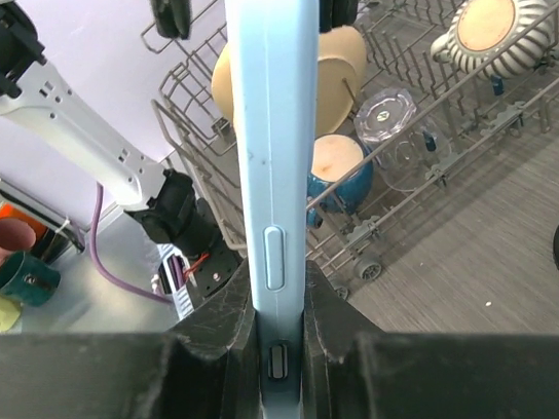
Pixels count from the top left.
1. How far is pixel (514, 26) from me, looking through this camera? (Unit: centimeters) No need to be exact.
39 cm
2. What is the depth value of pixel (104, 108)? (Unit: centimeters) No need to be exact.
77 cm
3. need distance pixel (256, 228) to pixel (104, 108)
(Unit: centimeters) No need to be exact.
80 cm
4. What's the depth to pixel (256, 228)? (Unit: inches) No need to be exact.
3 in
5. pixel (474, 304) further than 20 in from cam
no
